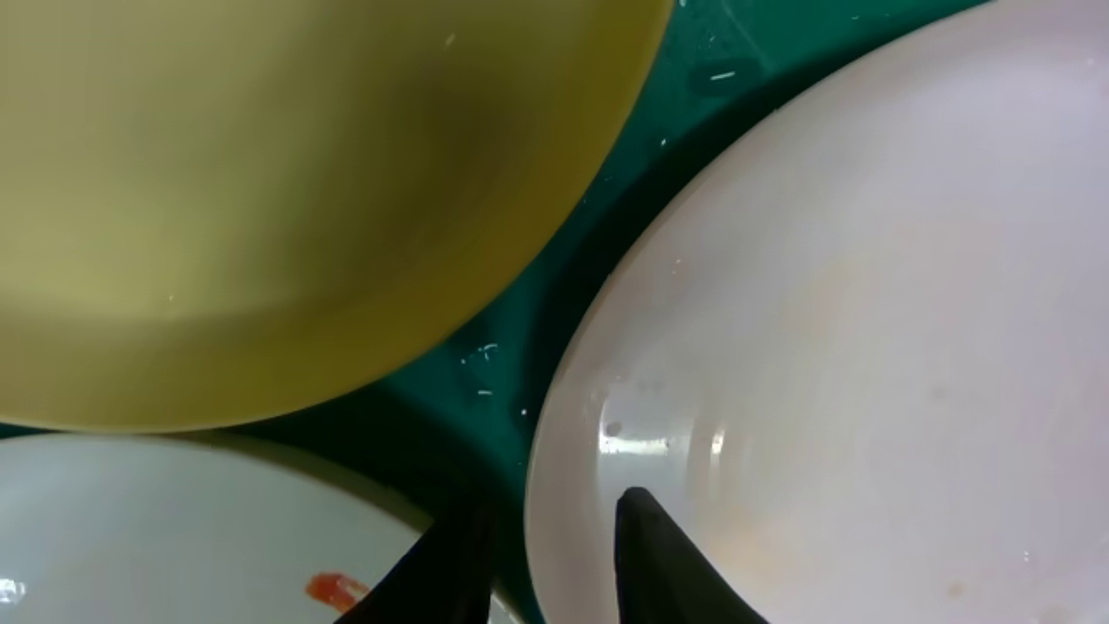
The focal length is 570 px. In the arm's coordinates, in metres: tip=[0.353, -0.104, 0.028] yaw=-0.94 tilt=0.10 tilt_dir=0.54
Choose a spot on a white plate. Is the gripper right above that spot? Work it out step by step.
White plate: pixel (867, 312)
Where the gripper would land: (551, 431)
Error right in the picture: about 0.065 m
Error up in the picture: about 0.026 m
Picture right, in the arm's axes = (cos(yaw), sin(yaw)) = (cos(-0.94), sin(-0.94)) = (0.590, -0.808)
Picture up, in the arm's axes = (-sin(yaw), cos(yaw)) = (0.808, 0.590)
Move = error right * picture right + error up * picture up = 0.065 * (0.590, -0.808) + 0.026 * (0.808, 0.590) = (0.059, -0.037) m
Target = tip + move = (0.353, -0.104) + (0.059, -0.037) = (0.412, -0.141) m
Distance to move = sqrt(0.059^2 + (-0.037)^2) = 0.070 m
Lined up (within 0.02 m)? 0.070 >= 0.02, so no
